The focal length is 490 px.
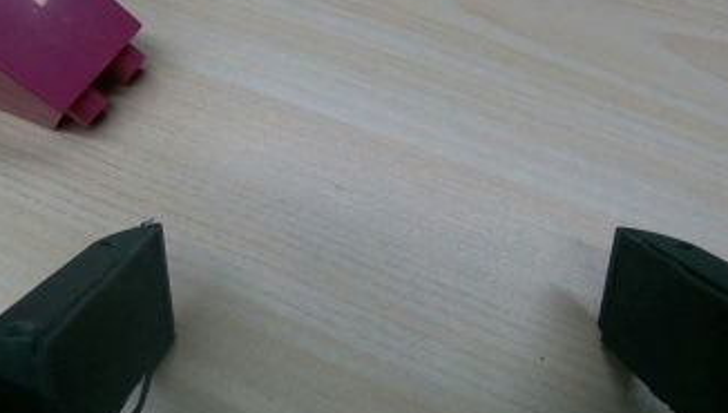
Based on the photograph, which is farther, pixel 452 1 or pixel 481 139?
pixel 452 1

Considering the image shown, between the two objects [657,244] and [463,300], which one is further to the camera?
[463,300]

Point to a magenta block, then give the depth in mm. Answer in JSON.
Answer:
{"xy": [32, 34], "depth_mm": 105}

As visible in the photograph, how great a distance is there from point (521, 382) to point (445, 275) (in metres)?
0.03

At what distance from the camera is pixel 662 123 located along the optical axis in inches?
5.15

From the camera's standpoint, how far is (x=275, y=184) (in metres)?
0.12

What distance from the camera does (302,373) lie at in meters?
0.10

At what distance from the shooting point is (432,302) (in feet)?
0.34

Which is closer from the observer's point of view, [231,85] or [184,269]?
[184,269]

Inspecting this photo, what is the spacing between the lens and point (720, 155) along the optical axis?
0.416 ft

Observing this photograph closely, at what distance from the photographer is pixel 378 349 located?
9.9cm

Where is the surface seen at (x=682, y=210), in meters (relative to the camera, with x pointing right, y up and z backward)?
(0.076, -0.001, -0.119)

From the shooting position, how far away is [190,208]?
0.11 m

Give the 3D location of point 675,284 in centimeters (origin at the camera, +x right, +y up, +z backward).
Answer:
(4.7, -1.2, -7.5)

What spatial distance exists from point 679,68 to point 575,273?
7.5cm

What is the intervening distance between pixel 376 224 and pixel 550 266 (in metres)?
0.04

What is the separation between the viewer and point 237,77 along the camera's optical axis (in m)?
0.13
